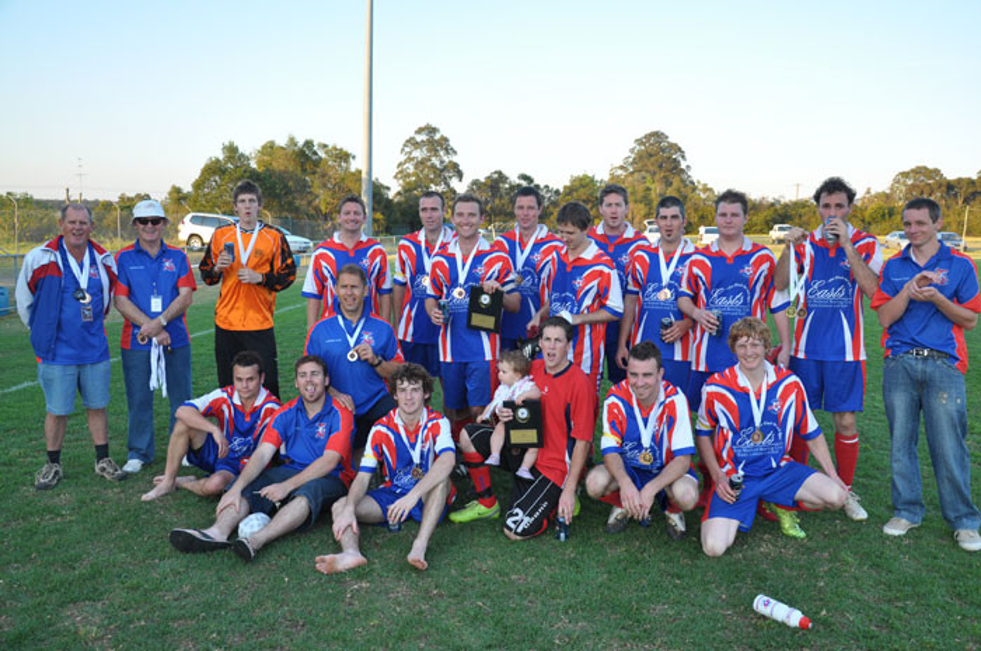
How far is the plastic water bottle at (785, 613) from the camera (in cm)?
305.9
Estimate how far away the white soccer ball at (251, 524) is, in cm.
372.9
